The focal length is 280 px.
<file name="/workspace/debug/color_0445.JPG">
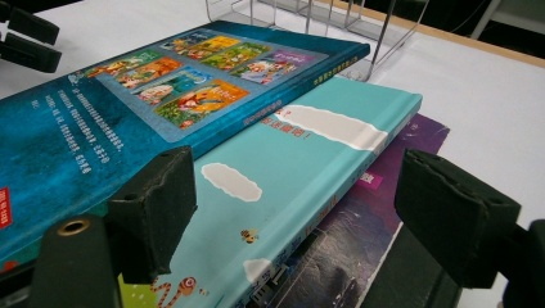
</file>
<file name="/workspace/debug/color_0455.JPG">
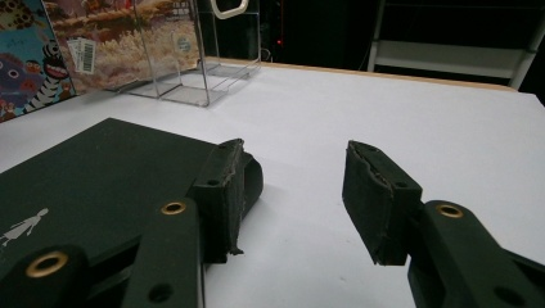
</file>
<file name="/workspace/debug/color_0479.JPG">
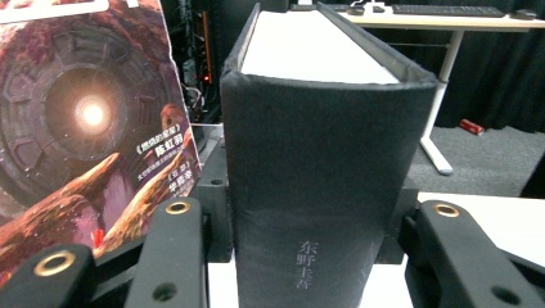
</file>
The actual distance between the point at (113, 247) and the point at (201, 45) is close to 171 cm.
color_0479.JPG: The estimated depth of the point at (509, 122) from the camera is 191 cm.
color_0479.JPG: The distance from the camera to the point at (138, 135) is 18 cm.
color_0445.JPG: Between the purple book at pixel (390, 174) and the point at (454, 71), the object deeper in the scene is the point at (454, 71).
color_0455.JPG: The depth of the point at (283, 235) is 18 cm.
